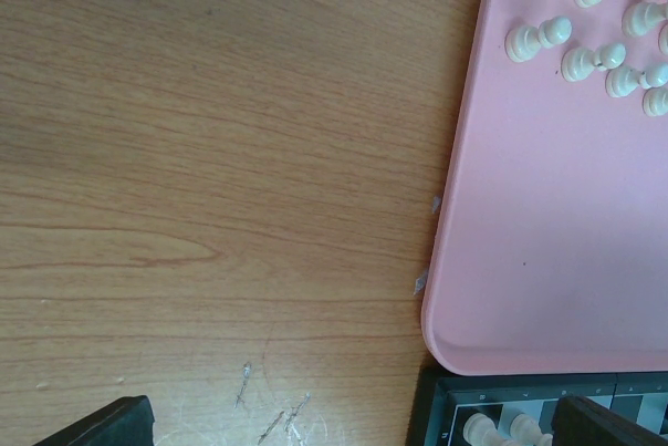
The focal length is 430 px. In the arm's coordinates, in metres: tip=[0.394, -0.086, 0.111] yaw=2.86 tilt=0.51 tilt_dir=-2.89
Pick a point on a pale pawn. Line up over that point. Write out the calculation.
Pale pawn: at (524, 43)
Going straight down, the gripper lands at: (252, 310)
Error right in the image ≈ 0.129 m
Error up in the image ≈ 0.116 m
Image right, in the arm's axes = (cos(yaw), sin(yaw)) = (cos(2.86), sin(2.86)) = (-0.961, 0.278)
Image up, in the arm's axes = (-sin(yaw), cos(yaw)) = (-0.278, -0.961)
Move = error right × image right + error up × image up = 0.129 × (-0.961, 0.278) + 0.116 × (-0.278, -0.961) = (-0.156, -0.076) m
Goal = tip + move = (0.394, -0.086) + (-0.156, -0.076) = (0.238, -0.162) m
Distance to move = √((-0.156)² + (-0.076)²) = 0.174 m
Already lined up (within 0.02 m)? 0.174 ≥ 0.02, so no
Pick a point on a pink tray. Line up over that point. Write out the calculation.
Pink tray: at (569, 268)
Going straight down, the gripper lands at: (252, 310)
Error right in the image ≈ 0.185 m
Error up in the image ≈ 0.004 m
Image right, in the arm's axes = (cos(yaw), sin(yaw)) = (cos(2.86), sin(2.86)) = (-0.961, 0.278)
Image up, in the arm's axes = (-sin(yaw), cos(yaw)) = (-0.278, -0.961)
Move = error right × image right + error up × image up = 0.185 × (-0.961, 0.278) + 0.004 × (-0.278, -0.961) = (-0.179, 0.048) m
Goal = tip + move = (0.394, -0.086) + (-0.179, 0.048) = (0.215, -0.038) m
Distance to move = √((-0.179)² + 0.048²) = 0.185 m
Already lined up (within 0.02 m)? 0.185 ≥ 0.02, so no
